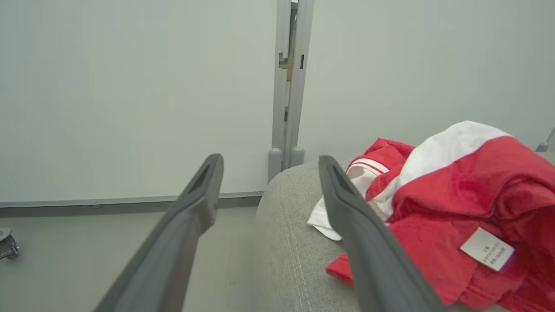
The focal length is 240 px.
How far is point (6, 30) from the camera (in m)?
0.498
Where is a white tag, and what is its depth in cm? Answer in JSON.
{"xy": [487, 249], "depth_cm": 18.7}
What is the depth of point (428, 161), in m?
0.217
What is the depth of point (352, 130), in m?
0.717
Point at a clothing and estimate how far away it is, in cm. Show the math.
Pixel: (462, 200)
Endpoints: (460, 122), (460, 301)
Apparent span = 301 - 122 = 179 px
Physical span ≈ 15.8 cm
Depth = focal length * physical span / apparent span = 240 * 15.8 / 179 = 21.2 cm
